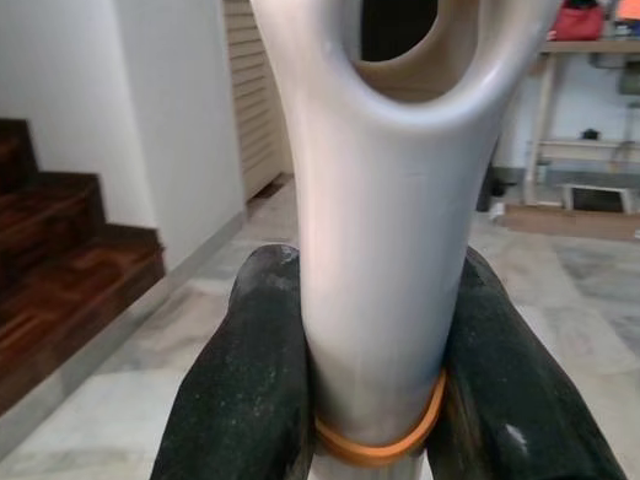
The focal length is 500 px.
depth of point (527, 338)
Answer:
2.7 in
Tell me the distance from the camera to point (446, 365).
Answer:
2.7 in
Please compute the straight-line distance between point (326, 361) and point (370, 349).
Answer:
0.3 in
Are the camera and point (326, 361) more than 1 in apart?
Answer:
yep
